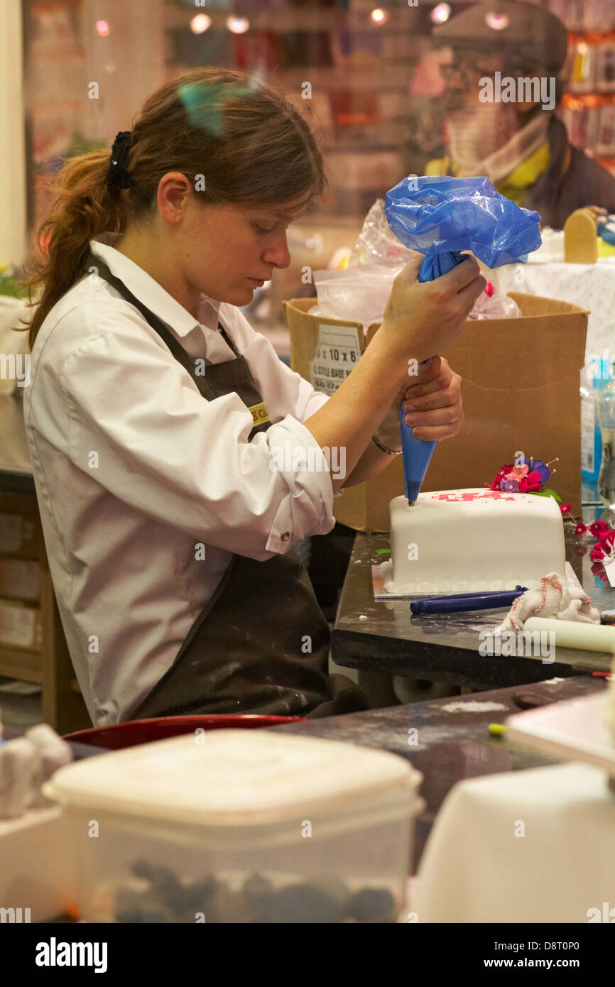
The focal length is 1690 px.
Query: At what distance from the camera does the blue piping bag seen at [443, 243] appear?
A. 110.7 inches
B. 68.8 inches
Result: B
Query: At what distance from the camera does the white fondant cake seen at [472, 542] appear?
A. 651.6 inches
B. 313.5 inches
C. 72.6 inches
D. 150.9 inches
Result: C
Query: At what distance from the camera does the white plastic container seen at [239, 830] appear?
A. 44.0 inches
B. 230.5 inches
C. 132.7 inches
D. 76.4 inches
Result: A
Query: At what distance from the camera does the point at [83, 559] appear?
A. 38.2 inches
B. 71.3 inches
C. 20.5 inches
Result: B
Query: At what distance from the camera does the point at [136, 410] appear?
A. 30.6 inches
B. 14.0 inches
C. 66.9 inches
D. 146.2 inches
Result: C
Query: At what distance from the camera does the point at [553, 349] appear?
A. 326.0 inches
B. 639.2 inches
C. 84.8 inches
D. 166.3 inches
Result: C
